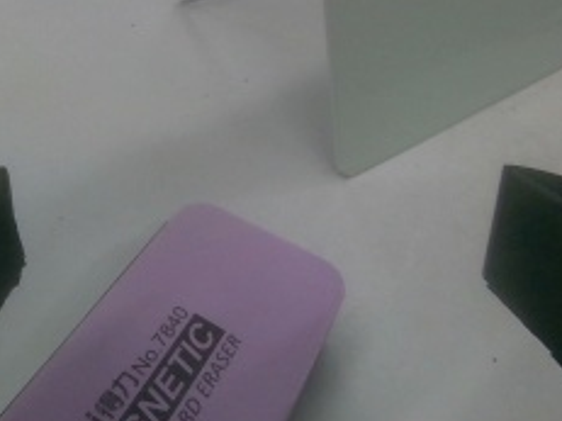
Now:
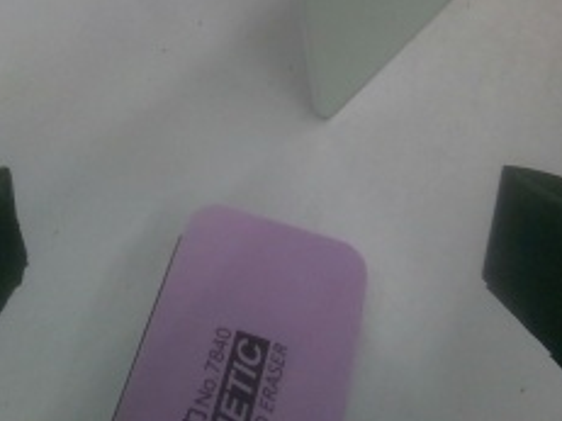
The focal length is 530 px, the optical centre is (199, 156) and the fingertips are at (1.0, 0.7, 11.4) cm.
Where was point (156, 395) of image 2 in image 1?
[97, 353]
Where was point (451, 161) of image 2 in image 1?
[471, 239]
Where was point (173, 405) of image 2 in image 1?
[110, 365]
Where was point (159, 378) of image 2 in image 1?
[104, 339]
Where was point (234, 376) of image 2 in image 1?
[179, 354]
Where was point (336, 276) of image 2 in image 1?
[307, 282]
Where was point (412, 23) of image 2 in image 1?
[450, 110]
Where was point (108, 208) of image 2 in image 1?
[114, 214]
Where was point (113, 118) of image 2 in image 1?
[142, 140]
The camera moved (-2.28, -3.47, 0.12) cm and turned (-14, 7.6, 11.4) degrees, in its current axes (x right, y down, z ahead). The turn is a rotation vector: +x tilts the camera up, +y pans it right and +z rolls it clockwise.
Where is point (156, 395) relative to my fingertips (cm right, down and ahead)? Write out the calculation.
Match in image 1: (97, 353)
Lens distortion: small
Corrected for the turn = (97, 353) rotated by (14, -7.6, -11.4) degrees = (58, 242)
Disparity in y = 242 - 395 = -153 px
Pixels from centre = 242 - 156 = 86 px
Depth = (focal length * move down - pixels from centre * move ahead) / disparity = (530 * (-3.47) - 86 * 0.12) / (-153) = (-1839.1 - 10.32) / (-153) = -1849.42 / (-153) = 12.1 cm
Right of the camera = (x - centre x) * depth / focal length = (156 - 199) * 12.1 / 530 = -1.0 cm
Down from the camera = (y - centre y) * depth / focal length = (395 - 156) * 12.1 / 530 = 5.5 cm
From the fingertips = (right, down, depth) - fingertips = (-1.0, 5.5, 12.1) - (1.0, 0.7, 11.4) = (-2.0, 4.8, 0.7) cm
If I closed now, would that point be between the fingertips? no
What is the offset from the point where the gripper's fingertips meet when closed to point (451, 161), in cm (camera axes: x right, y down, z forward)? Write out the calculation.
Match in image 1: (471, 239)
Lens distortion: small
Corrected for the turn = (471, 239) rotated by (14, -7.6, -11.4) degrees = (386, 63)
Disparity in y = 63 - 161 = -98 px
Pixels from centre = 63 - 156 = -93 px
Depth = (focal length * move down - pixels from centre * move ahead) / disparity = (530 * (-3.47) - (-93) * 0.12) / (-98) = (-1839.1 - (-11.16)) / (-98) = -1827.94 / (-98) = 18.7 cm
Right of the camera = (x - centre x) * depth / focal length = (451 - 199) * 18.7 / 530 = 8.9 cm
Down from the camera = (y - centre y) * depth / focal length = (161 - 156) * 18.7 / 530 = 0.2 cm
From the fingertips = (right, down, depth) - fingertips = (8.9, 0.2, 18.7) - (1.0, 0.7, 11.4) = (7.9, -0.5, 7.3) cm
If I closed now, would that point be between the fingertips? no
